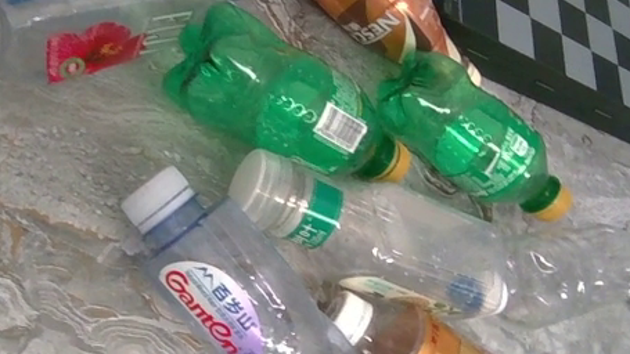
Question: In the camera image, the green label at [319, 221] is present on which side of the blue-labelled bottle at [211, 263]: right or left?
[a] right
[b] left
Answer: [a] right

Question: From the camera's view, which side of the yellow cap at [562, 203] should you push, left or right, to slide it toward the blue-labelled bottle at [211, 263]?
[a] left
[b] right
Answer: [b] right

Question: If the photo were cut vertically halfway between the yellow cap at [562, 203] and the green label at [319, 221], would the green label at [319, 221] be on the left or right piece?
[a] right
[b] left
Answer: [b] left

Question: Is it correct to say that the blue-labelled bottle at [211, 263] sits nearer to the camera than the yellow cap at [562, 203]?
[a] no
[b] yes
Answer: [b] yes

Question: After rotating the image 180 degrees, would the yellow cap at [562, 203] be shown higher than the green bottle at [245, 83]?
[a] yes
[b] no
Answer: [a] yes

